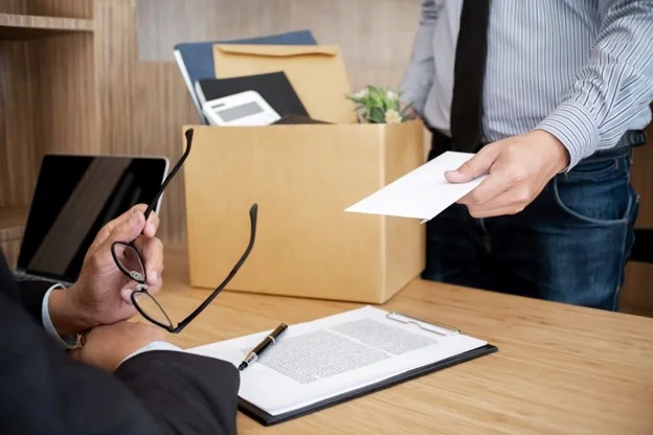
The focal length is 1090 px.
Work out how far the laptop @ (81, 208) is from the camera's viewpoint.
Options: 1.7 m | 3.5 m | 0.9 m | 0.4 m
1.7 m
